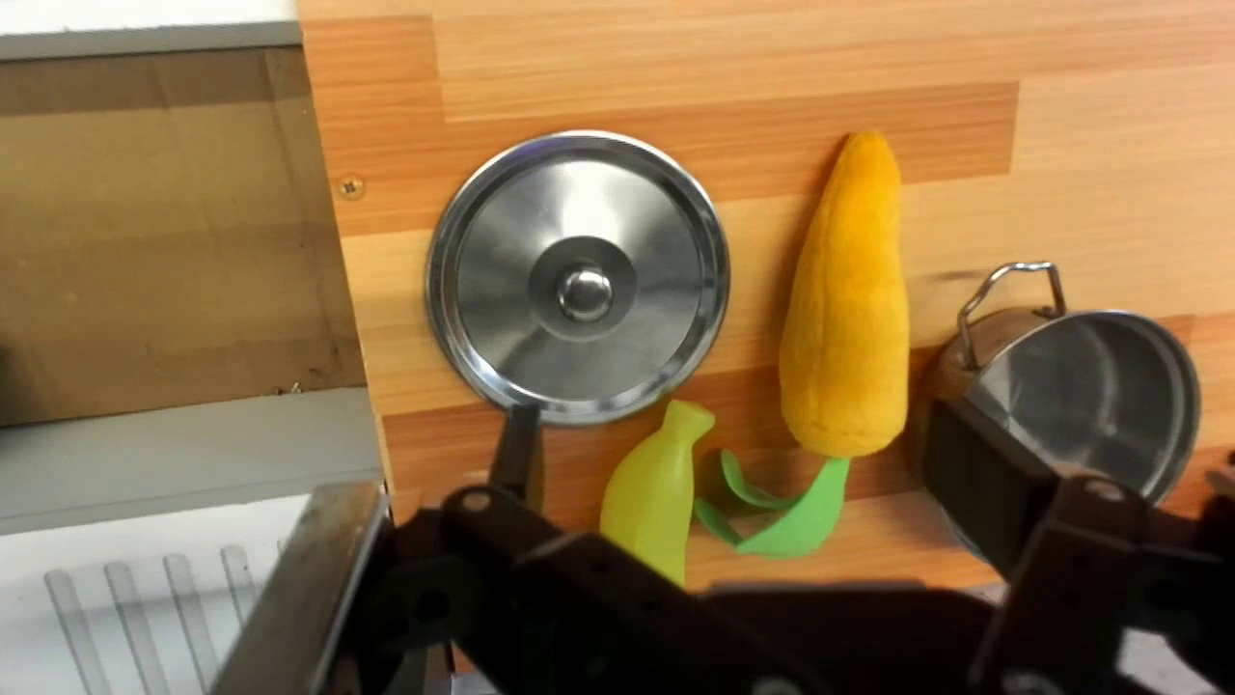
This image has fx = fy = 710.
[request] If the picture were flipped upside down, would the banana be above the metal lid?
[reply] Yes.
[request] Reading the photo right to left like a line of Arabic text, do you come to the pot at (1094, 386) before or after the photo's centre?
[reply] Before.
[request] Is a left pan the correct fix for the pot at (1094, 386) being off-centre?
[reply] No.
